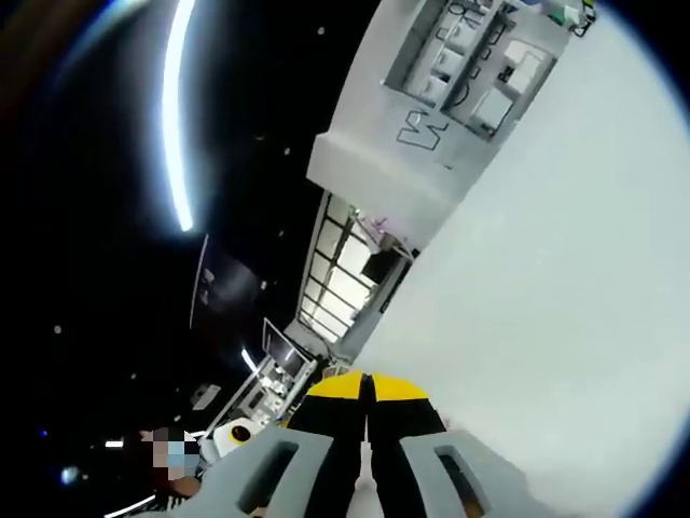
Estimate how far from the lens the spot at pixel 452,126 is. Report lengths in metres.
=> 2.090m
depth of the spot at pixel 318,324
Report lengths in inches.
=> 237.7in
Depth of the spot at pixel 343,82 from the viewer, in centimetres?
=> 234.4cm
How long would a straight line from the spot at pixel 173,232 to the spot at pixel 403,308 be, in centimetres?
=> 268.2cm
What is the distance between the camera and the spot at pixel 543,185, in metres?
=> 0.237m
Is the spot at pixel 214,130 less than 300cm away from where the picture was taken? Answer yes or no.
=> yes
